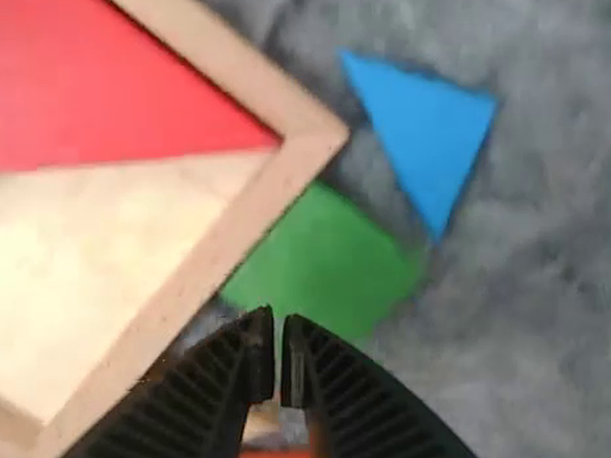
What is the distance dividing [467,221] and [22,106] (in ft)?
0.335

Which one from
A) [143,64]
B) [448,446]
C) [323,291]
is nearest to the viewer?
[448,446]

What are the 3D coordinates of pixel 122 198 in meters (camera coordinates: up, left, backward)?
(0.007, 0.042, -0.137)

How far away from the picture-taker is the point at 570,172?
142 millimetres

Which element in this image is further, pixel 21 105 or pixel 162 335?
pixel 162 335

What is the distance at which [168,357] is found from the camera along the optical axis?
0.507 ft

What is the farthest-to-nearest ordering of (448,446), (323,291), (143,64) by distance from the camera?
(323,291) → (143,64) → (448,446)

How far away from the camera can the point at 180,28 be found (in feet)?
0.384

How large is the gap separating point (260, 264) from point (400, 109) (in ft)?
0.153

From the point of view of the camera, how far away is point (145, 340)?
0.141 meters

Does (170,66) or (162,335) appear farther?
(162,335)

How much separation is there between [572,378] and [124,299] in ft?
0.391

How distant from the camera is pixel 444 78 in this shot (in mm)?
134

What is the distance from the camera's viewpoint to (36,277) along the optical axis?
0.143m

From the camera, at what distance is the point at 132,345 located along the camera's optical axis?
143 millimetres

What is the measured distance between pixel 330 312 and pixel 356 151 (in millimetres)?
39

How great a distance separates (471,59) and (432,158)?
2.4cm

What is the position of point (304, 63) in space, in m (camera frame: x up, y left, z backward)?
(0.037, 0.000, -0.132)

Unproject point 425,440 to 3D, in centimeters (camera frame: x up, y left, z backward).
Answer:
(-3.2, -1.8, -9.2)

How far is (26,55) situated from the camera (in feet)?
0.386

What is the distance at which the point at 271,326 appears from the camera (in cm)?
12.1

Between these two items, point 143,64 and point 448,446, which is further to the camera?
point 143,64

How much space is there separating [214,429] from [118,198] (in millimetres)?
66
